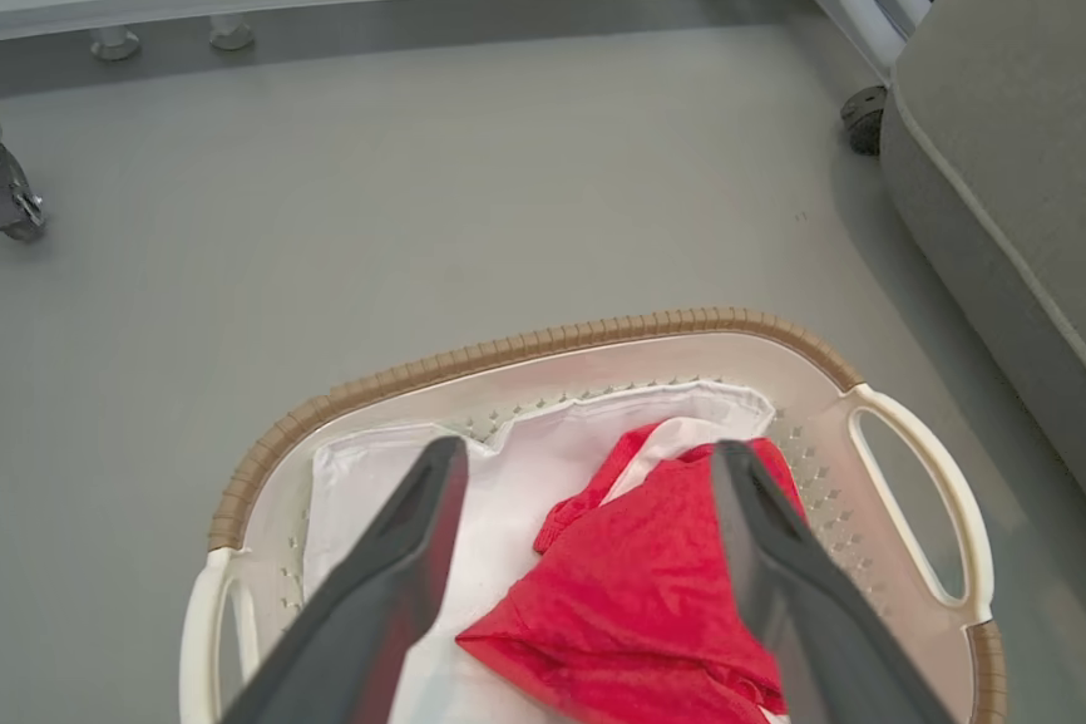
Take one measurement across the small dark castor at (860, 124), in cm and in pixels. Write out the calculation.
Real size ~ 6.0 cm
Endpoints: (857, 152), (865, 87)
Size in the image = sqrt((865 - 857)**2 + (152 - 87)**2) = 65 px
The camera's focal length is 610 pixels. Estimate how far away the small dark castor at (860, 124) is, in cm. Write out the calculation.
Distance = focal length * real size / size in the image = 610 * 6.0 / 65 = 56.3 cm
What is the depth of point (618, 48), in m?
0.608
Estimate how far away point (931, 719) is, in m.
0.060
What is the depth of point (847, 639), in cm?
6.9
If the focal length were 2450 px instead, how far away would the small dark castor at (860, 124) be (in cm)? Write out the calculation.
Distance = focal length * real size / size in the image = 2450 * 6.0 / 65 = 226.2 cm
